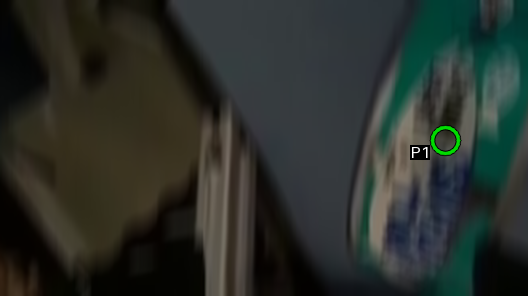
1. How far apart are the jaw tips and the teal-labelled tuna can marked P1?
The fingertips are 0.036 m from the teal-labelled tuna can marked P1.
